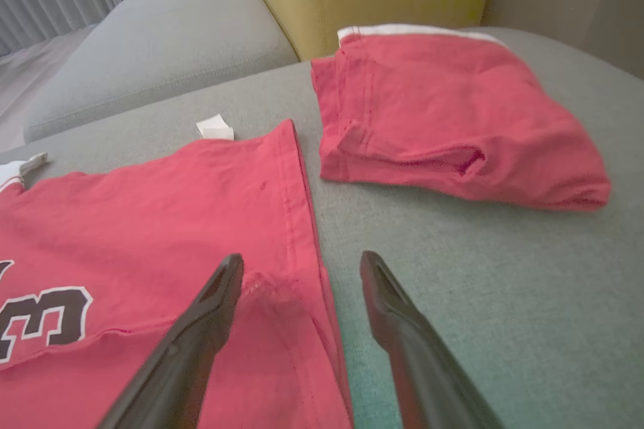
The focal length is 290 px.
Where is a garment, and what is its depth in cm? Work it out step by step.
Location: (446, 123)
Edges: (316, 94), (586, 132)
Span in pixels = √((586 - 316)² + (132 - 94)²) = 273 px
Physical span ≈ 16.4 cm
Depth = focal length × physical span / span in pixels = 290 × 16.4 / 273 = 17.4 cm
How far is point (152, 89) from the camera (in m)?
0.518
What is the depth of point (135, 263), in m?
0.187
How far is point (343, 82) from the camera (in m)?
0.203
